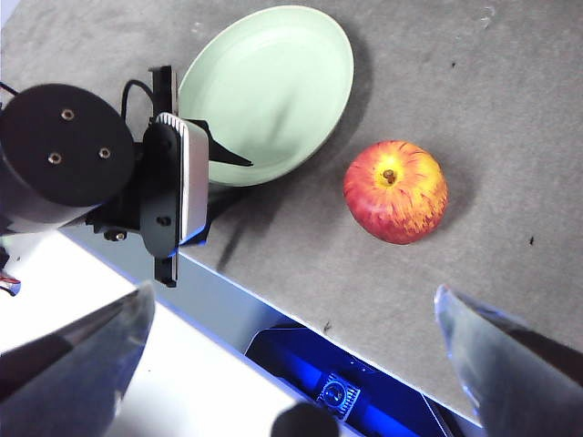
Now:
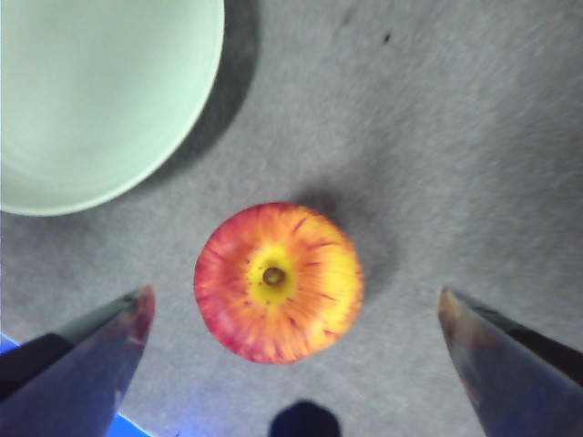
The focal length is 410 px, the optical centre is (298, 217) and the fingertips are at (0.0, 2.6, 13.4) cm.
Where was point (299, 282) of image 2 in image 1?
[404, 172]
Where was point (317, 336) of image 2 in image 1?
[417, 198]
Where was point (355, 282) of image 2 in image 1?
[439, 174]
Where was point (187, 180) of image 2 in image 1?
[329, 165]
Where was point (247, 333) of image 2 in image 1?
[375, 202]
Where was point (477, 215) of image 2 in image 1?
[527, 155]
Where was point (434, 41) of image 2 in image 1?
[484, 60]
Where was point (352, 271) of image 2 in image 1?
[437, 167]
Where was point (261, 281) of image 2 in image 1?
[382, 177]
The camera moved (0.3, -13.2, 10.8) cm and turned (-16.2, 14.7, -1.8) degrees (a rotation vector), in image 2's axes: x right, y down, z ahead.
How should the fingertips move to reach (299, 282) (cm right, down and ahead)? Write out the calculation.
Same point in image 1: (404, 172)
Lens distortion: small
Without the rotation = (404, 172) rotated by (16.2, -14.7, 1.8) degrees = (303, 53)
Disparity in y = 53 - 282 = -229 px
Pixels from centre = 53 - 217 = -164 px
Depth = (focal length * move down - pixels from centre * move ahead) / disparity = (410 * (-13.2) - (-164) * 10.8) / (-229) = (-5412 - (-1771.2)) / (-229) = -3640.8 / (-229) = 15.9 cm
Right of the camera = (x - centre x) * depth / focal length = (299 - 298) * 15.9 / 410 = 0.0 cm
Down from the camera = (y - centre y) * depth / focal length = (282 - 217) * 15.9 / 410 = 2.5 cm
Offset = (right, down, depth) - fingertips = (0.0, 2.5, 15.9) - (0.0, 2.6, 13.4) = (0.0, -0.1, 2.5) cm
Between the fingers? no
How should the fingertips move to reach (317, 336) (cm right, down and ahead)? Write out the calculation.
Same point in image 1: (417, 198)
Lens distortion: small
Without the rotation = (417, 198) rotated by (16.2, -14.7, 1.8) degrees = (314, 82)
Disparity in y = 82 - 336 = -254 px
Pixels from centre = 82 - 217 = -135 px
Depth = (focal length * move down - pixels from centre * move ahead) / disparity = (410 * (-13.2) - (-135) * 10.8) / (-254) = (-5412 - (-1458)) / (-254) = -3954 / (-254) = 15.6 cm
Right of the camera = (x - centre x) * depth / focal length = (317 - 298) * 15.6 / 410 = 0.7 cm
Down from the camera = (y - centre y) * depth / focal length = (336 - 217) * 15.6 / 410 = 4.5 cm
Offset = (right, down, depth) - fingertips = (0.7, 4.5, 15.6) - (0.0, 2.6, 13.4) = (0.7, 1.9, 2.2) cm
Between the fingers? no
